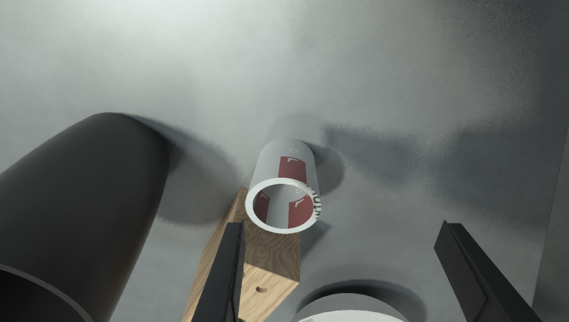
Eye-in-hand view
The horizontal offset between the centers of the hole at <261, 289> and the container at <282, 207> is 58 mm.
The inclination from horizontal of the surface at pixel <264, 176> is 87°.
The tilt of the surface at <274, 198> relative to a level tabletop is 86°.
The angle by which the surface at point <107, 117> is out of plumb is 10°.
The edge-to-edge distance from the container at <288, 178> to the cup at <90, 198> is 55 mm.
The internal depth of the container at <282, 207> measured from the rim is 45 mm.
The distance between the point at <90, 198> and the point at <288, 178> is 99 mm.
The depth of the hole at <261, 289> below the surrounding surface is 3 mm.
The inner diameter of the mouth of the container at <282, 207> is 37 mm.
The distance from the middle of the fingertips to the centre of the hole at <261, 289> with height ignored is 105 mm.
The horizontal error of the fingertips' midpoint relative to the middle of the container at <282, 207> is 49 mm.
